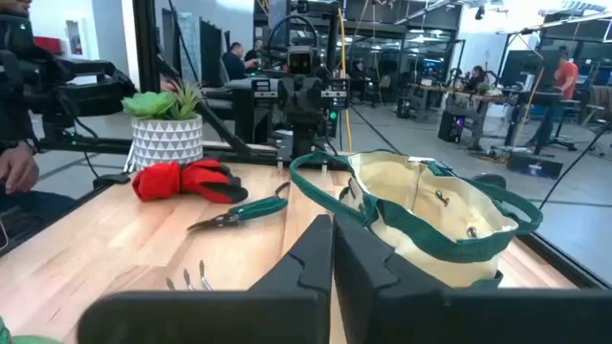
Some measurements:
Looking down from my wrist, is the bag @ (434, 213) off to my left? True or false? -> false
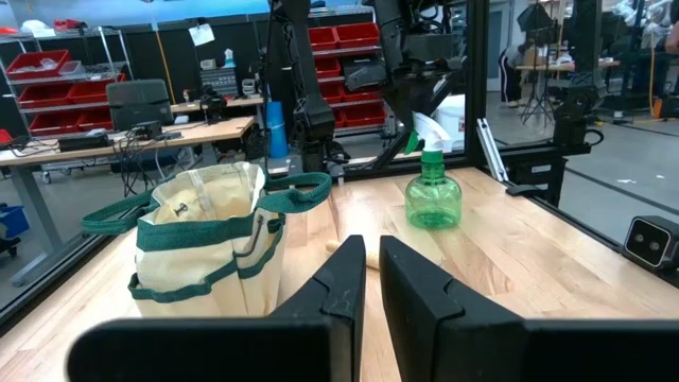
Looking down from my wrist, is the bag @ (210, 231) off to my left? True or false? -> true
